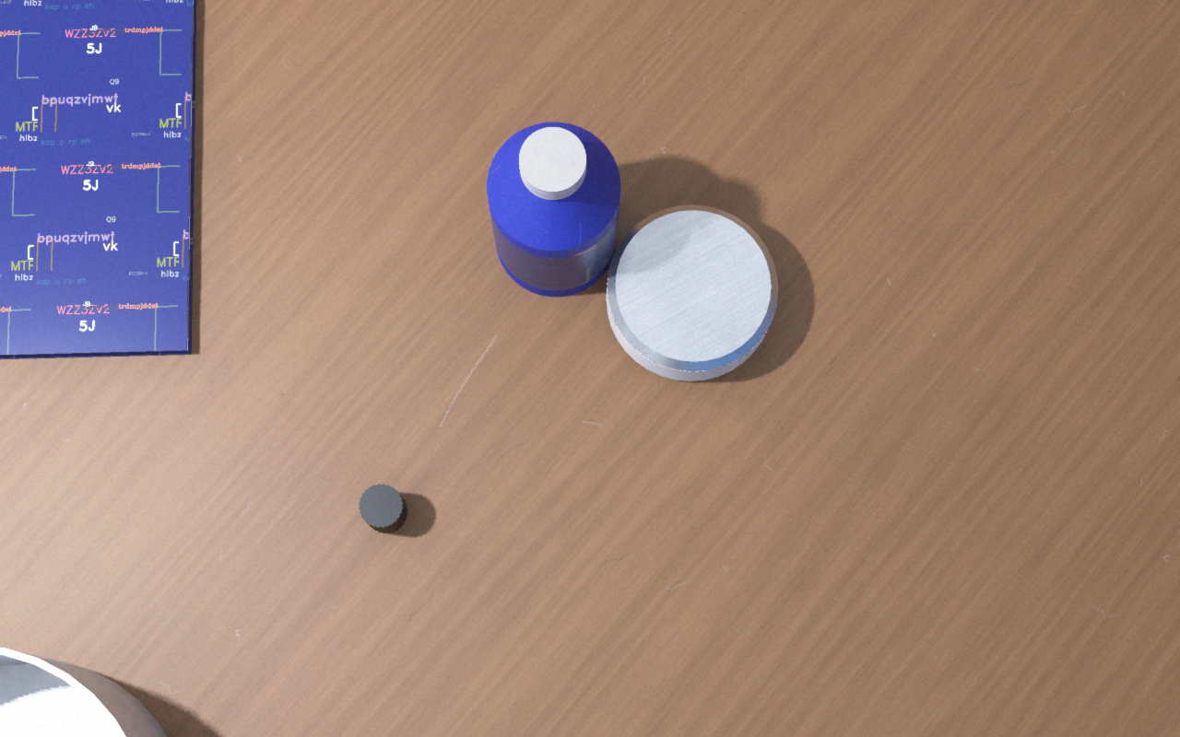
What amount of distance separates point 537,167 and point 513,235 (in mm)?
46

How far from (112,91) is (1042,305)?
491 mm

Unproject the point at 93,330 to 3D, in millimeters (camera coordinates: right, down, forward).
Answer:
(-250, -19, 924)

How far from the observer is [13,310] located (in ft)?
3.038

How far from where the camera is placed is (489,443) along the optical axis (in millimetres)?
926

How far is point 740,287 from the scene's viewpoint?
35.69 inches

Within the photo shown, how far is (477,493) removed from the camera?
0.921 metres

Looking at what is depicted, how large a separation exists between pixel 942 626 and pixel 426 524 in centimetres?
26.2

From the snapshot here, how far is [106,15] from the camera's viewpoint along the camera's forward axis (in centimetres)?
95.6

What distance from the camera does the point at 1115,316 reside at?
3.088 feet

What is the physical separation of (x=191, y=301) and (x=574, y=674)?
0.892 ft

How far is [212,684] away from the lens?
903mm

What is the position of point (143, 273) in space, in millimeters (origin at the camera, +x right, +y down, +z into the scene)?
(-226, -48, 930)

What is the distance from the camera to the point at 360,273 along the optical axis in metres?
0.943
